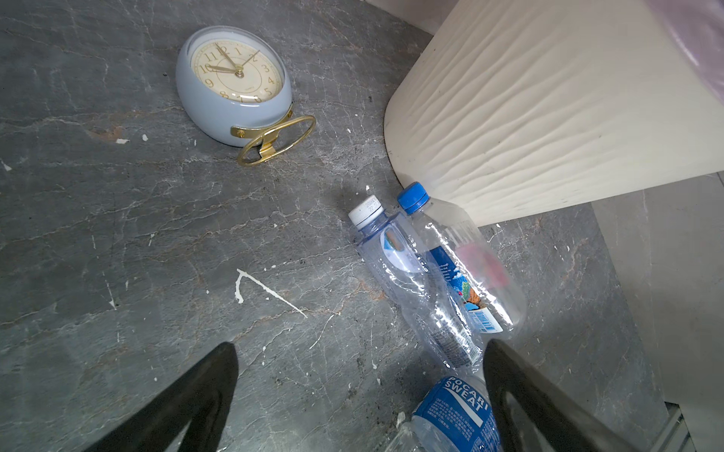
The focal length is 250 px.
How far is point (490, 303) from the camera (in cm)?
25.3
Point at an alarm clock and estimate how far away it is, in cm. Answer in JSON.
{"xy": [232, 76], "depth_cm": 19.8}
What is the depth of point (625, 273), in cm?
57.6
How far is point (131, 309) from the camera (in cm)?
17.0
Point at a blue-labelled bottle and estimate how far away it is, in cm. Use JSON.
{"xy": [473, 270], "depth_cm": 25.3}
